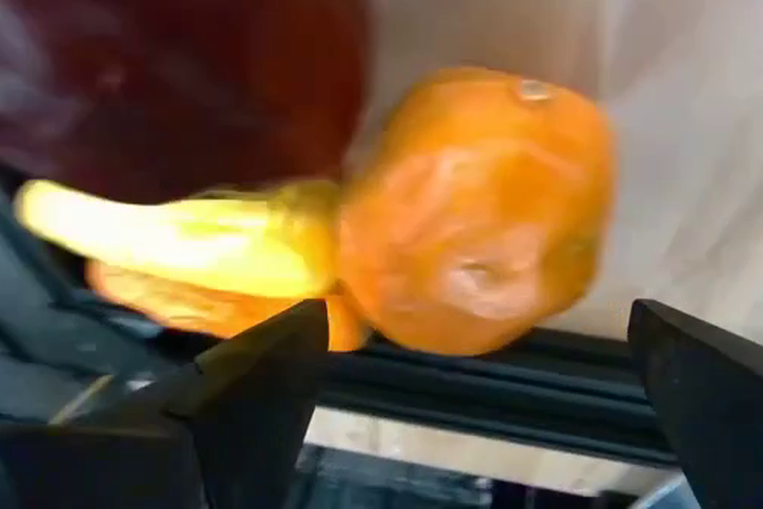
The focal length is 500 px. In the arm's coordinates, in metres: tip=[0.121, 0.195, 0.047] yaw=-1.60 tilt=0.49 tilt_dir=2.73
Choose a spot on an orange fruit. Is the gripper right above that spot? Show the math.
Orange fruit: pixel (475, 212)
Where the gripper would land: (489, 304)
Gap right in the picture ≈ -0.006 m
Gap up in the picture ≈ 0.020 m
Picture right, in the arm's axes = (cos(yaw), sin(yaw)) = (cos(-1.60), sin(-1.60)) = (-0.029, -1.000)
Picture up, in the arm's axes = (-sin(yaw), cos(yaw)) = (1.000, -0.029)
Move = gap right × picture right + gap up × picture up = -0.006 × (-0.029, -1.000) + 0.020 × (1.000, -0.029) = (0.020, 0.005) m
New position = tip + move = (0.121, 0.195) + (0.020, 0.005) = (0.141, 0.200) m
Distance to move = √(0.020² + 0.005²) = 0.021 m
Lined up (within 0.02 m)? 0.021 ≥ 0.02, so no
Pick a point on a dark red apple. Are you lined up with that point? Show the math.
Dark red apple: pixel (180, 52)
Where the gripper would land: (489, 304)
Gap right in the picture ≈ -0.049 m
Gap up in the picture ≈ 0.059 m
Picture right, in the arm's axes = (cos(yaw), sin(yaw)) = (cos(-1.60), sin(-1.60)) = (-0.029, -1.000)
Picture up, in the arm's axes = (-sin(yaw), cos(yaw)) = (1.000, -0.029)
Move = gap right × picture right + gap up × picture up = -0.049 × (-0.029, -1.000) + 0.059 × (1.000, -0.029) = (0.060, 0.047) m
New position = tip + move = (0.121, 0.195) + (0.060, 0.047) = (0.181, 0.242) m
Distance to move = √(0.060² + 0.047²) = 0.076 m
Lined up (within 0.02 m)? 0.076 ≥ 0.02, so no
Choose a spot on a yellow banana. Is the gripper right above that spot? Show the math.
Yellow banana: pixel (180, 235)
Where the gripper would land: (489, 304)
Gap right in the picture ≈ -0.095 m
Gap up in the picture ≈ -0.014 m (measured parallel to the ground, though from here the point appears above the landing spot)
Picture right, in the arm's axes = (cos(yaw), sin(yaw)) = (cos(-1.60), sin(-1.60)) = (-0.029, -1.000)
Picture up, in the arm's axes = (-sin(yaw), cos(yaw)) = (1.000, -0.029)
Move = gap right × picture right + gap up × picture up = -0.095 × (-0.029, -1.000) + (-0.014) × (1.000, -0.029) = (-0.011, 0.095) m
New position = tip + move = (0.121, 0.195) + (-0.011, 0.095) = (0.110, 0.290) m
Distance to move = √((-0.011)² + 0.095²) = 0.096 m
Lined up (within 0.02 m)? 0.096 ≥ 0.02, so no
